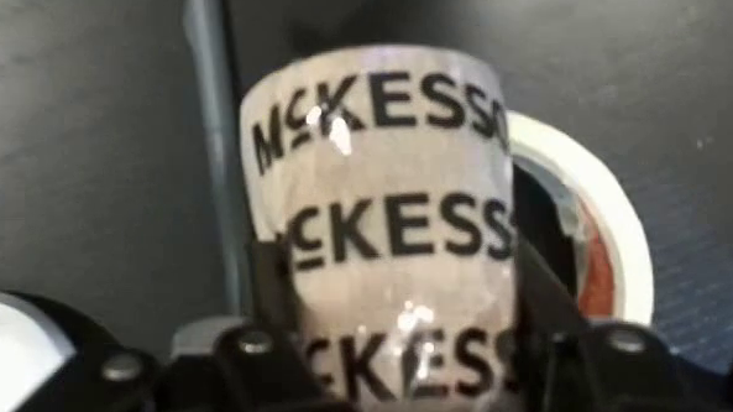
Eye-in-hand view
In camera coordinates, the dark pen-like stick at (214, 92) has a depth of 0.24 m.
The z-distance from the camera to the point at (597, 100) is 0.25 m.
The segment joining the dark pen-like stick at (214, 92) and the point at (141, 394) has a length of 0.14 m.
